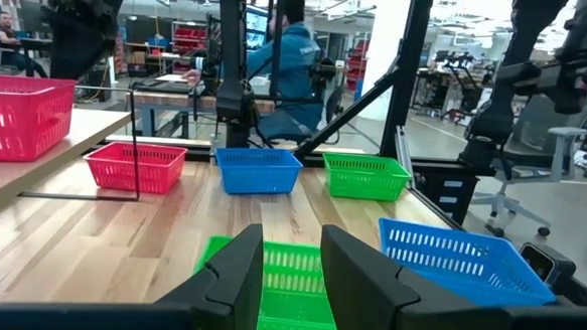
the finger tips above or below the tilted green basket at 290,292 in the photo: above
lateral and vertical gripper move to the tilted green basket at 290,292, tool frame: 14 millimeters to the right; 183 millimeters down
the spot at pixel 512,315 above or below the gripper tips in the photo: below
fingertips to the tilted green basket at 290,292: 276 millimeters
